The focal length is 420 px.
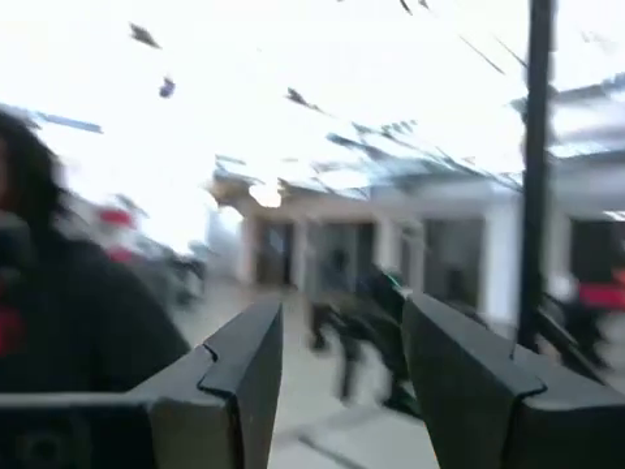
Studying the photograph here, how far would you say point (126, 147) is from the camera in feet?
13.60

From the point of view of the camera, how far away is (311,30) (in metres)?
3.87

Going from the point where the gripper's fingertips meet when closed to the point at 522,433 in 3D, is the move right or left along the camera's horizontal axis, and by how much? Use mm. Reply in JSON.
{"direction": "right", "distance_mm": 21}

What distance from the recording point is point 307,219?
5111mm

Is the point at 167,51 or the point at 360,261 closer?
the point at 167,51

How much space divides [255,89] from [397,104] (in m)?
1.49

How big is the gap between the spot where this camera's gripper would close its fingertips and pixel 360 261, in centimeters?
504.3

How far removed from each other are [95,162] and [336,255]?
9.208 feet

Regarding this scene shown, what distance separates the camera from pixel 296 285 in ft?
16.49

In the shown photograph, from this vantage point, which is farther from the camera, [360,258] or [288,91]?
[360,258]

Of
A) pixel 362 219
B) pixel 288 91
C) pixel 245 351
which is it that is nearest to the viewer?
pixel 245 351

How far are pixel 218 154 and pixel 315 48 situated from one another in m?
1.66

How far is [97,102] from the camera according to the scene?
3.97 metres

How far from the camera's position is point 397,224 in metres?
5.05

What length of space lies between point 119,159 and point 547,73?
420.4cm

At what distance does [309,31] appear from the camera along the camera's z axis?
3.87m

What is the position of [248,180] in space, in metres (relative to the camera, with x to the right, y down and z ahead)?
(-0.770, -0.643, 4.976)

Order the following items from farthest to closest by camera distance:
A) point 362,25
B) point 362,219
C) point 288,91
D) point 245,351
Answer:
point 362,219 → point 288,91 → point 362,25 → point 245,351

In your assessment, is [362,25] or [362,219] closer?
[362,25]

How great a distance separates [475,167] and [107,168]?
3.84m

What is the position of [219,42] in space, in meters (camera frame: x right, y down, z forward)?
(-0.903, -1.858, 4.018)

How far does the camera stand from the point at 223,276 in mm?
4641

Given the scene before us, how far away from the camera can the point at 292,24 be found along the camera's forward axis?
3837 millimetres

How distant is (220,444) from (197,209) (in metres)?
4.69

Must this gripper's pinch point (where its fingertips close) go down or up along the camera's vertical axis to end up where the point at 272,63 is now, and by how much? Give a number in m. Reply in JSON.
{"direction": "up", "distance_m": 1.726}

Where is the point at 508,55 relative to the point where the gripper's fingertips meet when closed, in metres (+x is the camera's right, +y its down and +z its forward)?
(1.772, -1.648, 3.730)

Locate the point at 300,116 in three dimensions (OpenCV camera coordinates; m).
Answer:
(-0.139, -1.291, 4.593)
